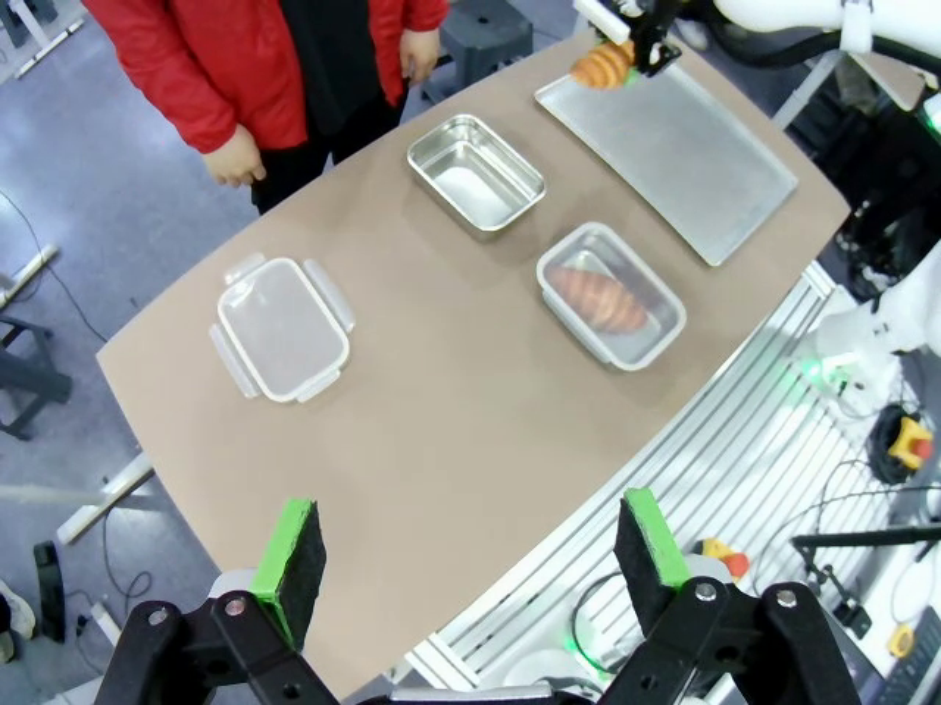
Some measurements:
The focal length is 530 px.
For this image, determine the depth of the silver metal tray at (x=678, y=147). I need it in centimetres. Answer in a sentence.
In this image, the depth of the silver metal tray at (x=678, y=147) is roughly 80.8 centimeters.
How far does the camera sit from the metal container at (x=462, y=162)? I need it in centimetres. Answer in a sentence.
The estimated depth of the metal container at (x=462, y=162) from the camera is 76.8 centimeters.
